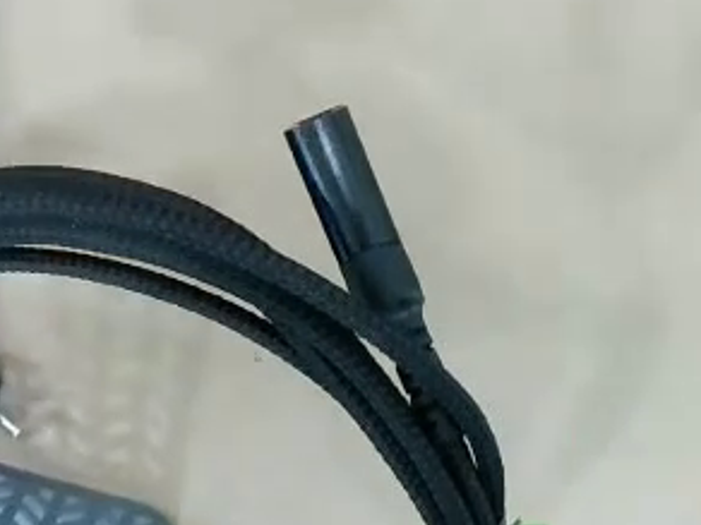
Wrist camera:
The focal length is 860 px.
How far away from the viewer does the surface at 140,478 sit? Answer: Looks like 34.8 cm.
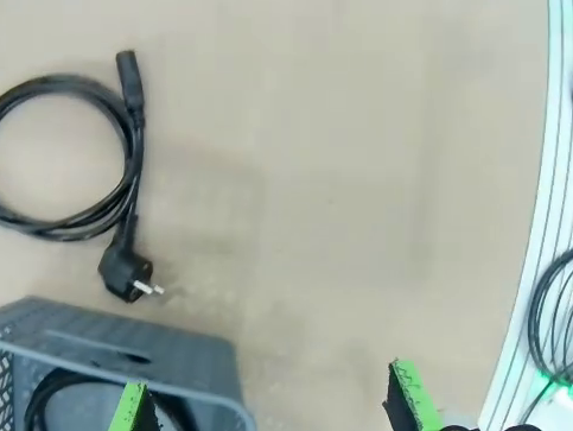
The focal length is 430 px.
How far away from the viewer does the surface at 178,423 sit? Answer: Looks like 32.6 cm.
